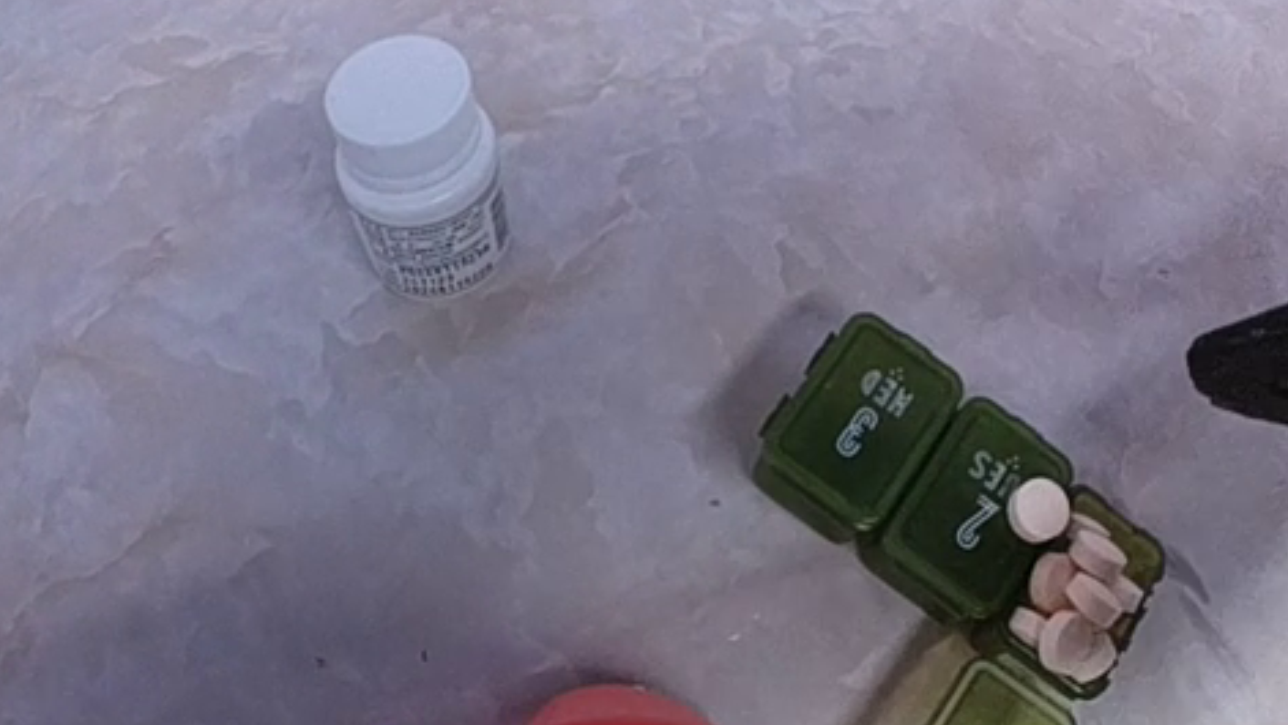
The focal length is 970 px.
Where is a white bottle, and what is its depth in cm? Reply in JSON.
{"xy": [419, 157], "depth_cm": 17.2}
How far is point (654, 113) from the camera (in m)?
0.241
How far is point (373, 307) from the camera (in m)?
0.222
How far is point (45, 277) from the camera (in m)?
0.225
